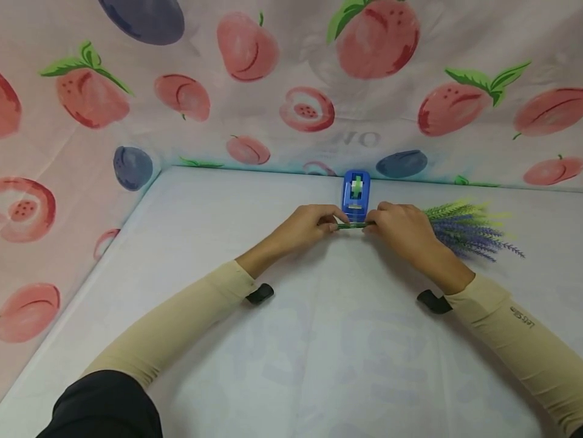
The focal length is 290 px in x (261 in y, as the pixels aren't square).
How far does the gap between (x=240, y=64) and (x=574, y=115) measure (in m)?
0.517

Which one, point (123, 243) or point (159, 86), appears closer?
point (159, 86)

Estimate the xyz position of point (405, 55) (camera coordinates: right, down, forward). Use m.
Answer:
(0.156, -0.248, 0.390)

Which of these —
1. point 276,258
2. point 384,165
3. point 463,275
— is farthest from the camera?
point 384,165

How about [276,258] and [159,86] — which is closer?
[276,258]

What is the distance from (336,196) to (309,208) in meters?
0.168

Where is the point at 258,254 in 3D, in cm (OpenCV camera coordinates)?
(-4.8, 5.8, 43.4)

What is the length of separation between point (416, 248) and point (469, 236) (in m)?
0.125

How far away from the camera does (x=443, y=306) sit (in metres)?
0.406

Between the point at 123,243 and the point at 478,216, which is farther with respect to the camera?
the point at 123,243

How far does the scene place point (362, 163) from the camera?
603mm

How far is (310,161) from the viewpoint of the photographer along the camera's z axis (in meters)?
0.647

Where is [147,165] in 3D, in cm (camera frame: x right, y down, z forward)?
(-31.6, -13.0, 67.5)

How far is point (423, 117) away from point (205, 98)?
371mm

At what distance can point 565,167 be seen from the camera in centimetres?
51.2

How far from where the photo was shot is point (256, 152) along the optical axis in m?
0.634

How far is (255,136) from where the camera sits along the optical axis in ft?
1.949

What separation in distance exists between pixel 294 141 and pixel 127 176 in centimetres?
35.1

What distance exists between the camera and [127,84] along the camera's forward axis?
517 mm

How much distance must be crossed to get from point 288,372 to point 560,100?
597 millimetres

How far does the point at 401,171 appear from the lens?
610 millimetres

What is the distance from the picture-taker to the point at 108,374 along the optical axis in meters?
0.325

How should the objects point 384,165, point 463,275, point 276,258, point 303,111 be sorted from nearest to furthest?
1. point 463,275
2. point 276,258
3. point 303,111
4. point 384,165
